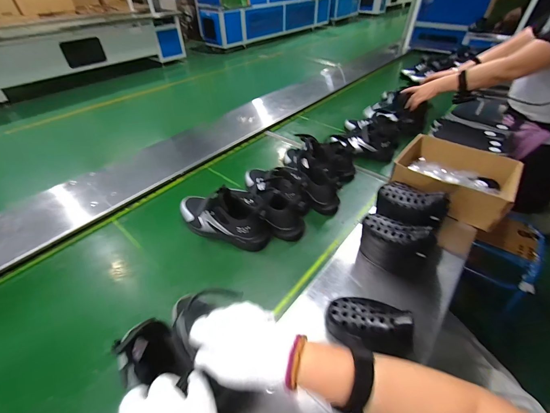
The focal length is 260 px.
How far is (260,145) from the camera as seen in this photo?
3.410ft

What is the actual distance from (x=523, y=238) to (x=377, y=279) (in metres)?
0.822

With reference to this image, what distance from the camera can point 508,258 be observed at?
3.127 ft

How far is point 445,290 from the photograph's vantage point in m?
0.544

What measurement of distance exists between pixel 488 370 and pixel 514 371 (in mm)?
608

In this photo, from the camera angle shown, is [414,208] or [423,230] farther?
[414,208]

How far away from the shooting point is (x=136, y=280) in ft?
2.062

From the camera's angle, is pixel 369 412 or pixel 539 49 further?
pixel 539 49

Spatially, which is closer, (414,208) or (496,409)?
(496,409)

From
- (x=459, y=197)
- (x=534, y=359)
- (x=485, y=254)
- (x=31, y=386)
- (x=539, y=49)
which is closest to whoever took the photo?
(x=31, y=386)

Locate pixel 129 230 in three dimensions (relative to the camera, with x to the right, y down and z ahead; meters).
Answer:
(-0.412, 0.068, 0.734)

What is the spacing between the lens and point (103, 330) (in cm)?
50.3

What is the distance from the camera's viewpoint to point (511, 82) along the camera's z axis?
1001 millimetres

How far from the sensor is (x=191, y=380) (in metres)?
0.339

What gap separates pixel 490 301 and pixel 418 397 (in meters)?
1.383

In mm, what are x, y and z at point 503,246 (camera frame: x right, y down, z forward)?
(866, 150, 981)

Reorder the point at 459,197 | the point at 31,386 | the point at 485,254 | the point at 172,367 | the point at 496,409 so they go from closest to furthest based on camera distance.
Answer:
the point at 496,409 → the point at 172,367 → the point at 31,386 → the point at 459,197 → the point at 485,254

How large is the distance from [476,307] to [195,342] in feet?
4.924

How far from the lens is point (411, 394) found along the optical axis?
25.5 cm

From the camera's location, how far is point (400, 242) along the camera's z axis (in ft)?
1.594

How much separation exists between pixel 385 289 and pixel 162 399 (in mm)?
438

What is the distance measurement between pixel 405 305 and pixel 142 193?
77.7 centimetres

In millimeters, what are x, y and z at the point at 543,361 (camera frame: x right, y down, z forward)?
(1202, 695, 1162)
